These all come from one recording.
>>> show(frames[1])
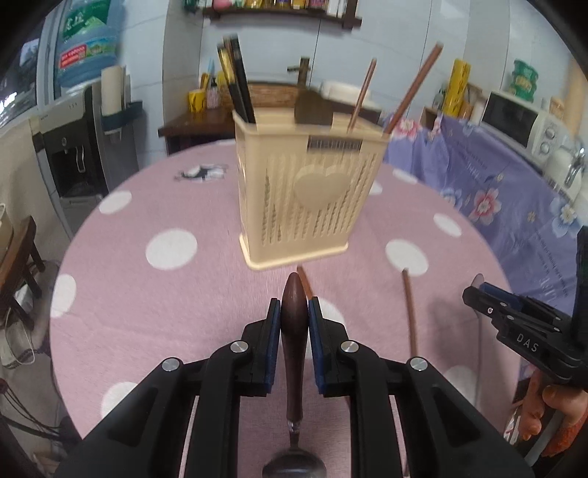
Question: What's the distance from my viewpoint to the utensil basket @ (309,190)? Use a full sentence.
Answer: The camera sees the utensil basket @ (309,190) at a depth of 19.5 centimeters.

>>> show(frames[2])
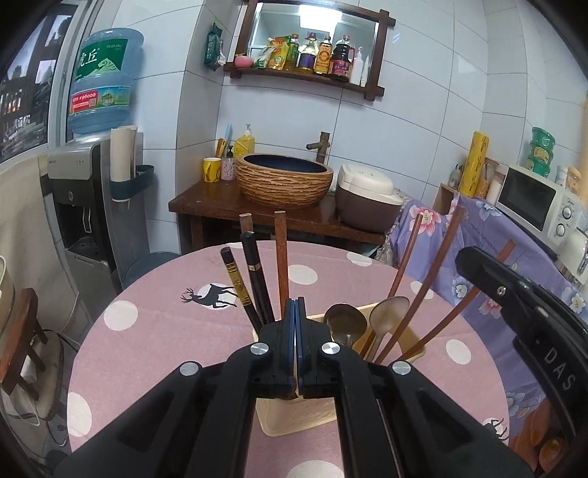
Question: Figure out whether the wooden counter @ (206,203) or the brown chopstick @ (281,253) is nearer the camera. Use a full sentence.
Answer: The brown chopstick @ (281,253) and the wooden counter @ (206,203) differ in depth, and the closer of them is the brown chopstick.

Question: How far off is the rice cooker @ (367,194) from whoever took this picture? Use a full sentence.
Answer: The rice cooker @ (367,194) sits 65.9 centimeters from the camera.

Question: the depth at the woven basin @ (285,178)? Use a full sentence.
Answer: Looking through the camera, the woven basin @ (285,178) is about 70.0 centimeters away.

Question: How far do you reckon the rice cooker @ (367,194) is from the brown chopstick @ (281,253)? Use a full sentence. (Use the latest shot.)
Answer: The rice cooker @ (367,194) and the brown chopstick @ (281,253) are 58.9 centimeters apart.

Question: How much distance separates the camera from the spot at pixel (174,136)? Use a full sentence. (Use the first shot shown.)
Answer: The spot at pixel (174,136) has a depth from the camera of 73.2 centimeters.

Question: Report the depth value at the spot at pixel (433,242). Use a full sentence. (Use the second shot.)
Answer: Relative to the camera, the spot at pixel (433,242) sits at a depth of 71.2 centimeters.

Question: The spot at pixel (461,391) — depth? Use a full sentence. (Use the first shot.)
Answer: Relative to the camera, the spot at pixel (461,391) sits at a depth of 15.4 centimeters.

